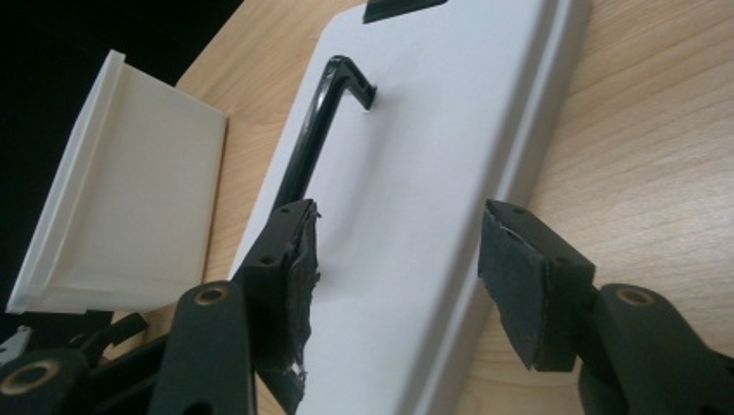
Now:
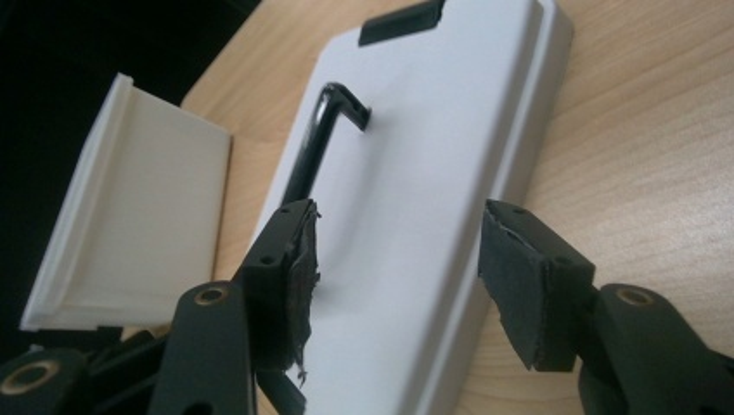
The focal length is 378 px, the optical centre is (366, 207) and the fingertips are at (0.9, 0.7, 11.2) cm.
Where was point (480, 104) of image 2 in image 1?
[493, 80]
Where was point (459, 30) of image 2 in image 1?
[470, 5]
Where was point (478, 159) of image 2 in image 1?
[491, 138]
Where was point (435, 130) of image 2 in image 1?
[445, 108]
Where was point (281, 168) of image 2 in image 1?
[279, 152]
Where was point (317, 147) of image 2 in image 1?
[318, 132]
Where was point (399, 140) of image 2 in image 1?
[405, 119]
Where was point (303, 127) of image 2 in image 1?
[304, 111]
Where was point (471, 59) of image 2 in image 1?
[484, 34]
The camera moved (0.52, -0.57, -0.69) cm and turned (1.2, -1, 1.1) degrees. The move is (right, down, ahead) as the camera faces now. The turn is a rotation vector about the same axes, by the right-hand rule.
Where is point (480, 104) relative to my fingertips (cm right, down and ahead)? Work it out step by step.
Match in image 1: (493, 80)
Lens distortion: small
With the camera's turn undone = (493, 80) rotated by (-1.2, 1, -1.1) degrees = (497, 86)
Parallax in y = 86 − 104 = -18 px
Pixels from centre = 86 − 207 = -121 px
Depth = (focal length × move down − pixels from centre × move ahead) ÷ parallax = (378 × (-0.57) − (-121) × (-0.69)) ÷ (-18) = (-215.46 − 83.49) ÷ (-18) = -298.95 ÷ (-18) = 16.6 cm
Right of the camera = (x − centre x) × depth ÷ focal length = (480 − 366) × 16.6 ÷ 378 = 5.0 cm
Down from the camera = (y − centre y) × depth ÷ focal length = (104 − 207) × 16.6 ÷ 378 = -4.5 cm
Offset = (right, down, depth) − fingertips = (5.0, -4.5, 16.6) − (0.9, 0.7, 11.2) = (4.1, -5.2, 5.4) cm
Between the fingers? no
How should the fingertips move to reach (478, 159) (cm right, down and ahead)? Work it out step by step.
Match in image 1: (491, 138)
Lens distortion: small
With the camera's turn undone = (491, 138) rotated by (-1.2, 1, -1.1) degrees = (497, 143)
Parallax in x = 497 − 478 = 19 px
Pixels from centre = 497 − 366 = 131 px
Depth = (focal length × move right − pixels from centre × move ahead) ÷ parallax = (378 × 0.52 − 131 × (-0.69)) ÷ 19 = (196.56 − (-90.39)) ÷ 19 = 286.95 ÷ 19 = 15.1 cm
Right of the camera = (x − centre x) × depth ÷ focal length = (478 − 366) × 15.1 ÷ 378 = 4.5 cm
Down from the camera = (y − centre y) × depth ÷ focal length = (159 − 207) × 15.1 ÷ 378 = -1.9 cm
Offset = (right, down, depth) − fingertips = (4.5, -1.9, 15.1) − (0.9, 0.7, 11.2) = (3.6, -2.6, 3.9) cm
Between the fingers? no
